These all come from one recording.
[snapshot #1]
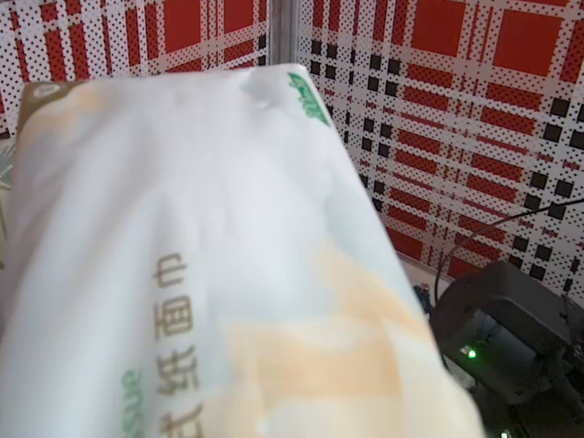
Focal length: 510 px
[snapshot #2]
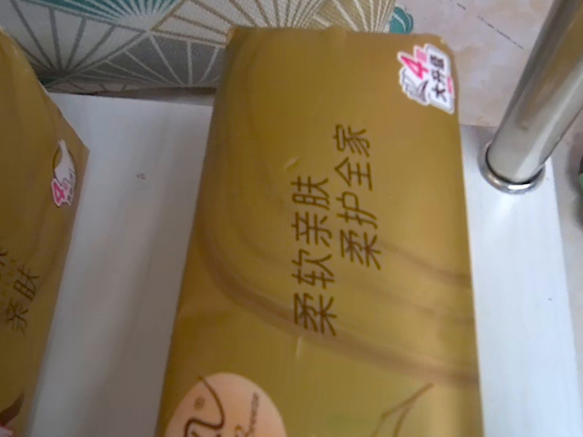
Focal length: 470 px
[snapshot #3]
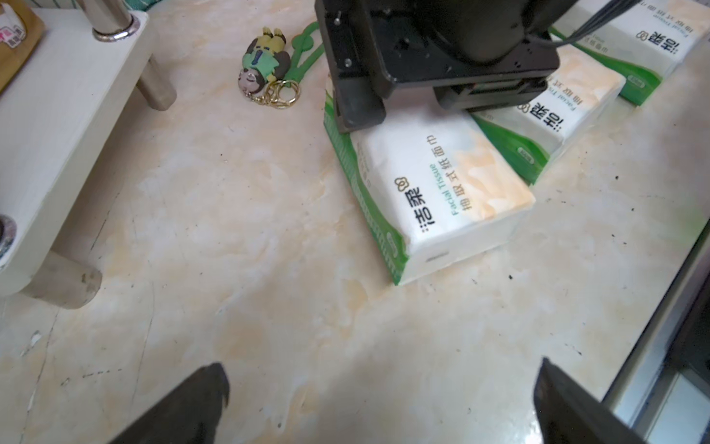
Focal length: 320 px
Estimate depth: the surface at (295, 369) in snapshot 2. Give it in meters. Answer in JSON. {"result_m": 0.102}
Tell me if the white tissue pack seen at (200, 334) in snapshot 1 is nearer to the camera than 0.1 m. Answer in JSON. {"result": true}
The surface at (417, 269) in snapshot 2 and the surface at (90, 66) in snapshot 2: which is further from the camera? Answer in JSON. {"result": "surface at (90, 66) in snapshot 2"}
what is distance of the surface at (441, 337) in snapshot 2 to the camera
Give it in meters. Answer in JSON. {"result_m": 0.107}
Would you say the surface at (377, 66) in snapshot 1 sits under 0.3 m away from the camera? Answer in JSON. {"result": false}
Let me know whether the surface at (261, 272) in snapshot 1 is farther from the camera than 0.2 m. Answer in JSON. {"result": false}
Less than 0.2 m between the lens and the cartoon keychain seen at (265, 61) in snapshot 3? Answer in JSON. {"result": false}
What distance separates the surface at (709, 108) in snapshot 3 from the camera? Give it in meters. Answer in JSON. {"result_m": 0.274}
